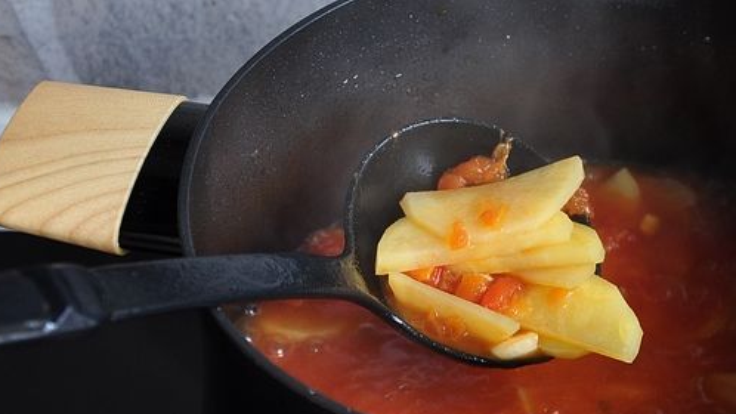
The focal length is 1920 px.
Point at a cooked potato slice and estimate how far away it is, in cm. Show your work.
Pixel: (438, 252)
Edge pixels: (376, 255), (571, 234)
Size in pixels = √((571 − 376)² + (255 − 234)²) = 196 px
Physical size ≈ 5.8 cm
Depth = focal length × physical size ÷ size in pixels = 1920 × 5.8 ÷ 196 = 56.8 cm
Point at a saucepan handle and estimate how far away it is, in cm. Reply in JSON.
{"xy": [76, 161], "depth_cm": 55.3}
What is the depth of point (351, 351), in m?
0.580
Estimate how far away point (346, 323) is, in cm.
58.8
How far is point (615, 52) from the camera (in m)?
0.622
